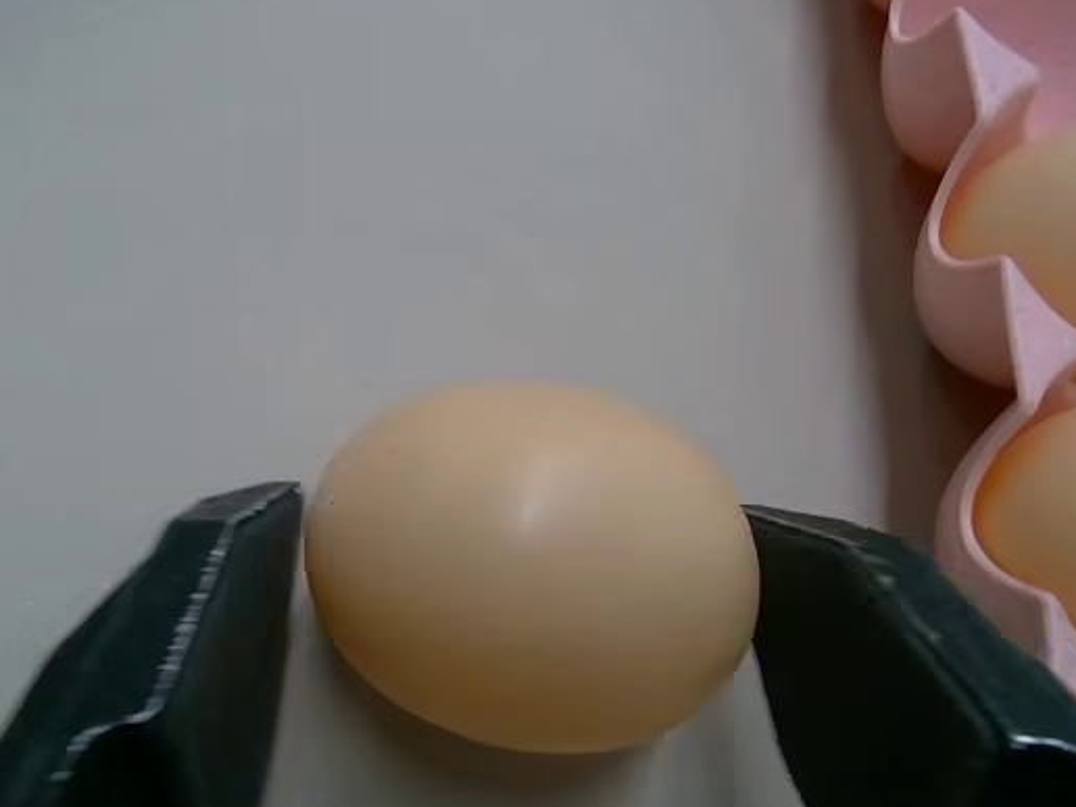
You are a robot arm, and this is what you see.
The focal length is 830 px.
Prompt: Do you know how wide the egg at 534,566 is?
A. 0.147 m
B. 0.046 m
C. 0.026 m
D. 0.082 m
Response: B. 0.046 m

